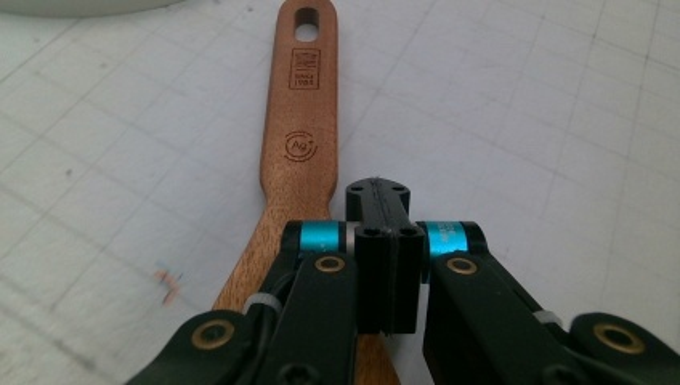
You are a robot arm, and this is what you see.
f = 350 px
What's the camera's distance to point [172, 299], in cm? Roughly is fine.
About 10cm.
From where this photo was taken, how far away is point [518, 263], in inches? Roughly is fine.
That's 4in.
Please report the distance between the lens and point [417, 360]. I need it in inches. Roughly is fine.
Maybe 4in.
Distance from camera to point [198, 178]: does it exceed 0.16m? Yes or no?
no
